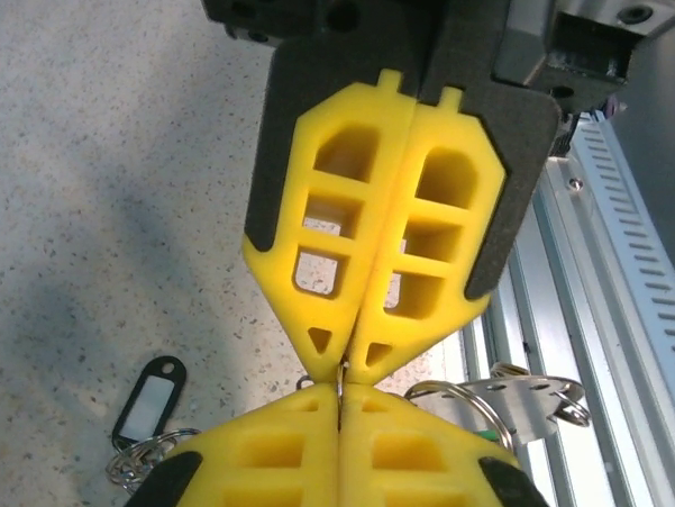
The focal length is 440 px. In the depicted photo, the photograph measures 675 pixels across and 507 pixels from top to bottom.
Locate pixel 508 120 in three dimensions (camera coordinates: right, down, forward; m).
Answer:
(0.030, -0.023, 0.076)

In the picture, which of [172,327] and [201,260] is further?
[201,260]

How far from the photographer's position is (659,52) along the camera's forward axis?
0.471 meters

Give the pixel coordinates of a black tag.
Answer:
[148, 398]

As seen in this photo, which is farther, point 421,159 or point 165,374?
point 165,374

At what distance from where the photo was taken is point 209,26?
402 mm

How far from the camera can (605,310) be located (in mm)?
271

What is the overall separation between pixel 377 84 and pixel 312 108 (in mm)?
12

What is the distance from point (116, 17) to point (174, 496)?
0.458 meters

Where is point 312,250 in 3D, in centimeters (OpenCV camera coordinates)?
(-0.5, -0.1, 8.4)

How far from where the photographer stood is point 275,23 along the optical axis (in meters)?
0.099

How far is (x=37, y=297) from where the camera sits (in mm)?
233

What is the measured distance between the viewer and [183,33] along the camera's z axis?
0.391 meters

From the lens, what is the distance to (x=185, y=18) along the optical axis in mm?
406

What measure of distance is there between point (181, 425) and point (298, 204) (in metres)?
0.169

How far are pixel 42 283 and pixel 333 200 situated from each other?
0.743 feet

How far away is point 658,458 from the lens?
224mm
